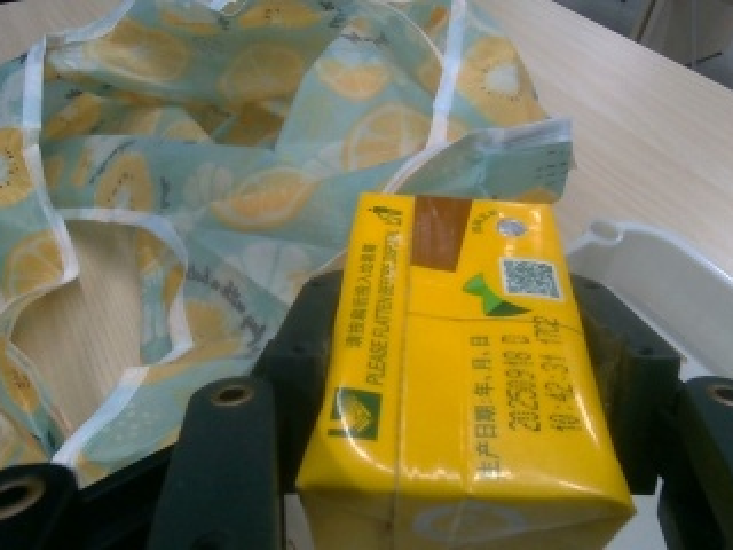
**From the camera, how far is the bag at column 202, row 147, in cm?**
Maybe 20.3 centimeters.

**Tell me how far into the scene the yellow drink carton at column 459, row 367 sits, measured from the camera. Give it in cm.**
Somewhere near 7.8 centimeters.

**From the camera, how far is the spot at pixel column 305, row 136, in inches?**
It's 7.4 inches away.

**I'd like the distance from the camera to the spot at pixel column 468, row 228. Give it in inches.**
The camera is 4.0 inches from the spot at pixel column 468, row 228.

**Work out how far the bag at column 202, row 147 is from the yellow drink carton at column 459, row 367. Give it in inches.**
~6.4 inches

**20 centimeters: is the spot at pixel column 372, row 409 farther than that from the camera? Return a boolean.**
False

